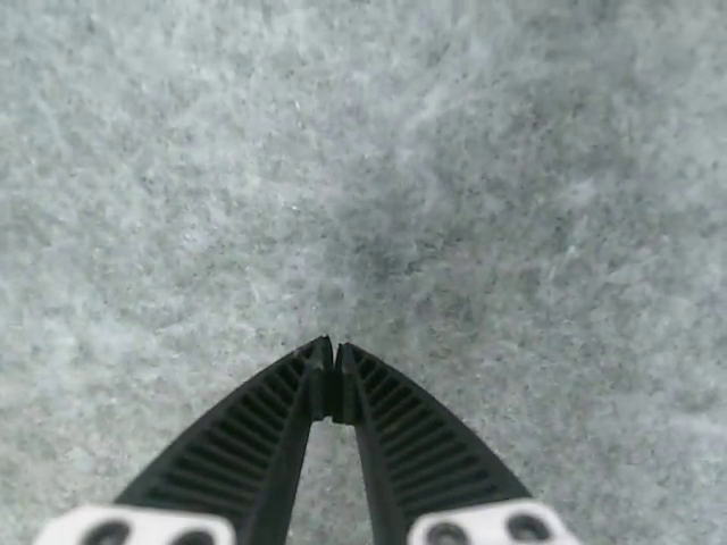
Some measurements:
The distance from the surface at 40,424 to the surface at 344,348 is 9cm.
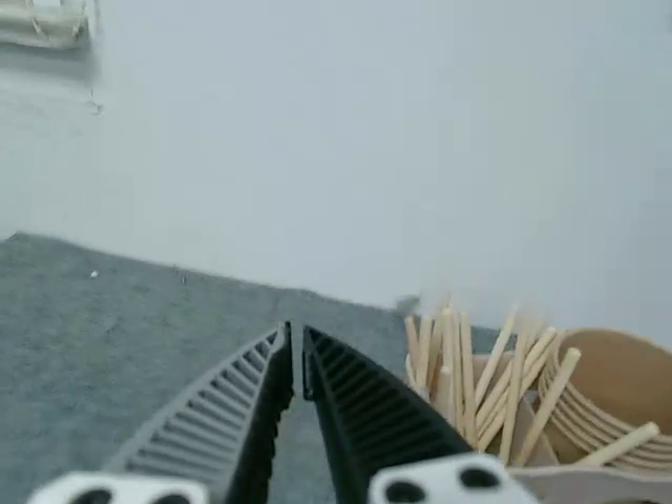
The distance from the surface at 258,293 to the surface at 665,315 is 44cm.
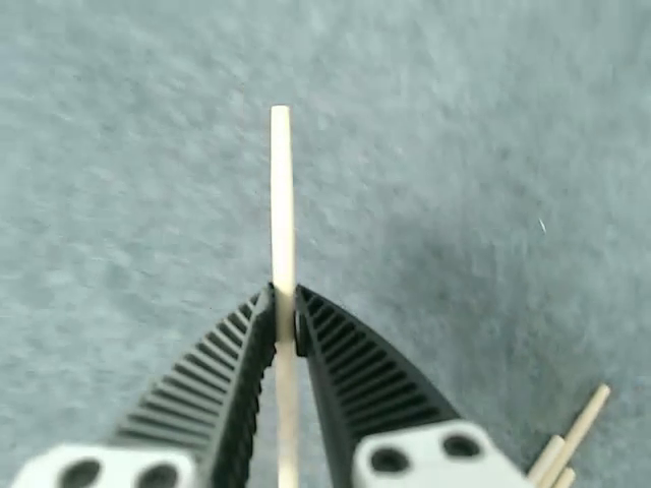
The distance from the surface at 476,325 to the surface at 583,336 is 5cm.
